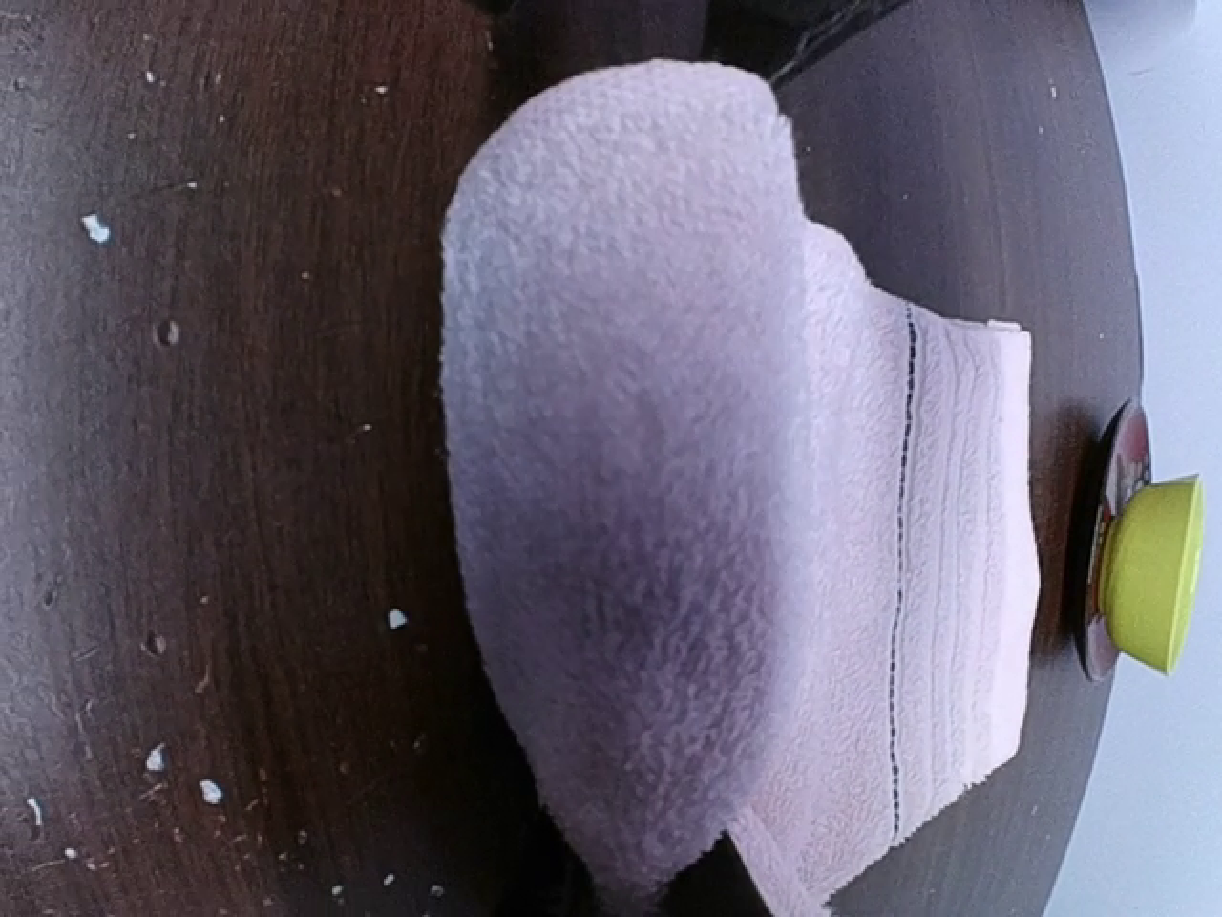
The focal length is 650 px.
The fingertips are 2 cm off the work surface.
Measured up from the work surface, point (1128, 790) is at 3 cm.
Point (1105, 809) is 2 cm above the work surface.
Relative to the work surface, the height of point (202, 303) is 0 cm.
